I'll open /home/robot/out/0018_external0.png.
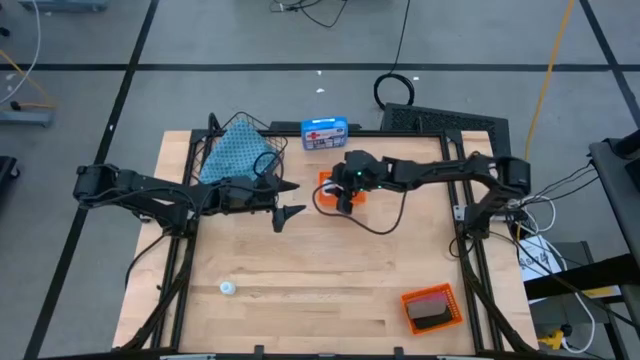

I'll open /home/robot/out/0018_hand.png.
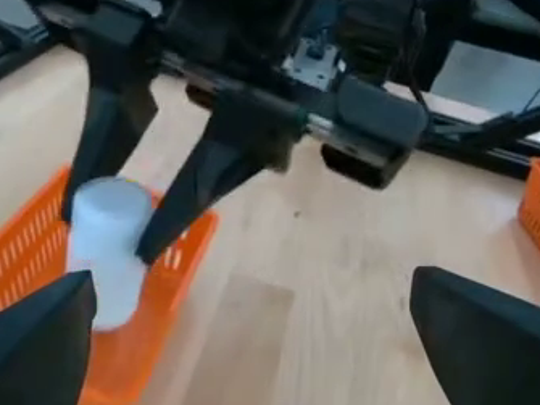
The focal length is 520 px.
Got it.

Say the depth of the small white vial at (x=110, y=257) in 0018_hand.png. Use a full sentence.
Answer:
The range from the camera to the small white vial at (x=110, y=257) in 0018_hand.png is 202 mm.
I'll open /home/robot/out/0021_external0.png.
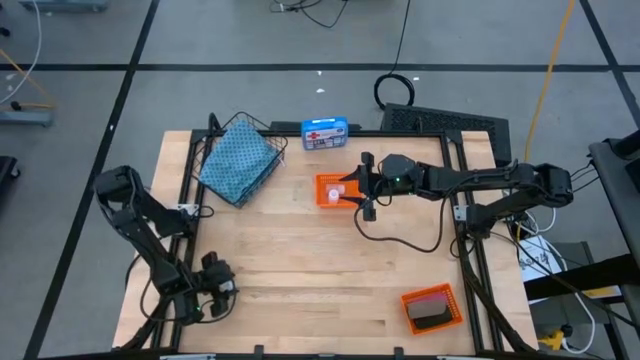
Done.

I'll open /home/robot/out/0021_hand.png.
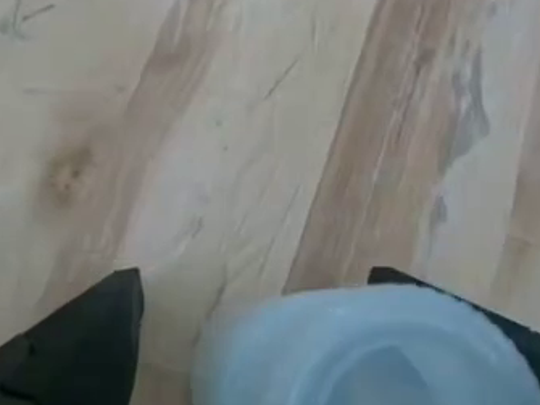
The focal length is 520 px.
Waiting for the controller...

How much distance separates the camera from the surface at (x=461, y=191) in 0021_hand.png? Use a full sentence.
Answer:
The distance from the camera to the surface at (x=461, y=191) in 0021_hand.png comes out to 122 mm.
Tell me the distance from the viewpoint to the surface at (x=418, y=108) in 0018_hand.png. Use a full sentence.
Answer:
The distance from the camera to the surface at (x=418, y=108) in 0018_hand.png comes out to 191 mm.
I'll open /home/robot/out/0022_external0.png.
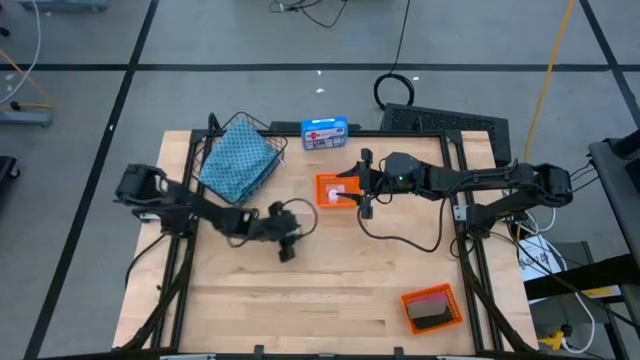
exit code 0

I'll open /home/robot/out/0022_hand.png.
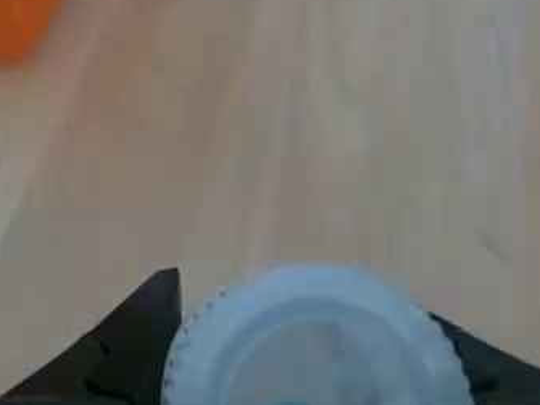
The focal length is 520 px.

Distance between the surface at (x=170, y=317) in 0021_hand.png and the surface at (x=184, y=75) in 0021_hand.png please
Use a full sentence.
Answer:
The vector from the surface at (x=170, y=317) in 0021_hand.png to the surface at (x=184, y=75) in 0021_hand.png has a length of 51 mm.
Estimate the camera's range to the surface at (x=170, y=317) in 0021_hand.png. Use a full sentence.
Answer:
The camera sees the surface at (x=170, y=317) in 0021_hand.png at a depth of 103 mm.
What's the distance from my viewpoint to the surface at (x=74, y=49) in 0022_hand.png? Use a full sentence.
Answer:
Looking through the camera, the surface at (x=74, y=49) in 0022_hand.png is about 173 mm away.
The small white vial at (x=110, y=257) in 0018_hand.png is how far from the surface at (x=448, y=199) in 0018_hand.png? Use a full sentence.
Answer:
A string stretched from the surface at (x=448, y=199) in 0018_hand.png to the small white vial at (x=110, y=257) in 0018_hand.png would measure 423 mm.
